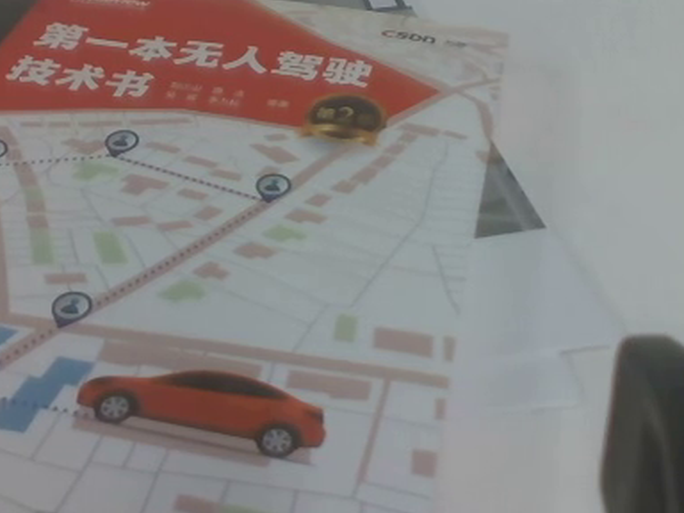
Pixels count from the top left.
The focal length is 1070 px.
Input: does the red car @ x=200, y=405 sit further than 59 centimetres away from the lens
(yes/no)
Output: No
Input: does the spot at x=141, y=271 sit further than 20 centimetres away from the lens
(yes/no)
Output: Yes
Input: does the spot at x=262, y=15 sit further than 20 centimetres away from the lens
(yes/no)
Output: Yes
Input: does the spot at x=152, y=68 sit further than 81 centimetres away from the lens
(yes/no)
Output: No
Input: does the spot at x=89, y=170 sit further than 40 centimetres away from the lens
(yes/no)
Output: No
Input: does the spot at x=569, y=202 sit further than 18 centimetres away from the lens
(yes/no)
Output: Yes
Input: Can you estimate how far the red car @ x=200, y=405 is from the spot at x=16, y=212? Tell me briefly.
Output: 9.3 centimetres
